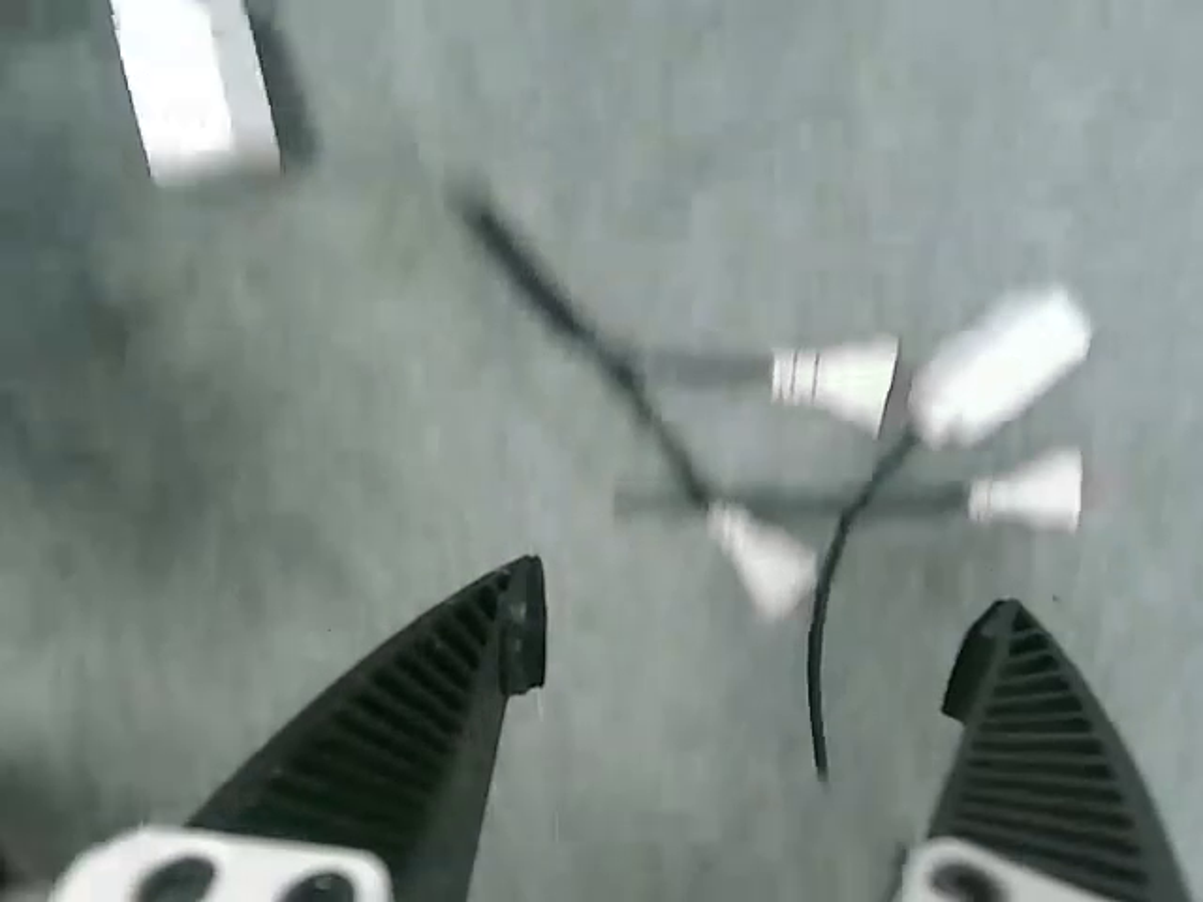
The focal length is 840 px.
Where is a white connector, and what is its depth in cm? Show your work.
Pixel: (1000, 365)
Endpoints: (918, 431), (1075, 304)
Size in pixels = √((1075 − 918)² + (431 − 304)²) = 202 px
True size ≈ 7.0 cm
Distance from the camera = focal length × true size / size in pixels = 840 × 7.0 / 202 = 29.1 cm
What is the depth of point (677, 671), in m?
0.290
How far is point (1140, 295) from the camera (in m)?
0.298
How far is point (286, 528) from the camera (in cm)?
25.7
